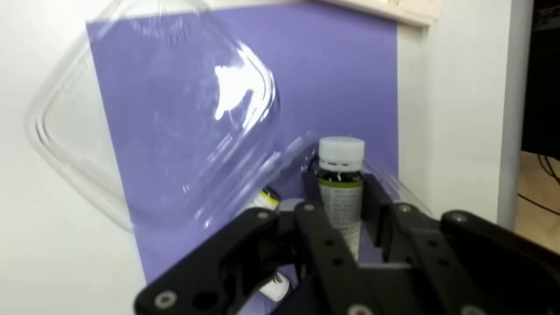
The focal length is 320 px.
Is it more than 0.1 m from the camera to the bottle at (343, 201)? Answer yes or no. Yes
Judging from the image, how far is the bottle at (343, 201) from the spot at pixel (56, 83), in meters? 0.252
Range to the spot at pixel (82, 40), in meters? 0.257
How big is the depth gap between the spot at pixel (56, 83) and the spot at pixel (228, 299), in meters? 0.168
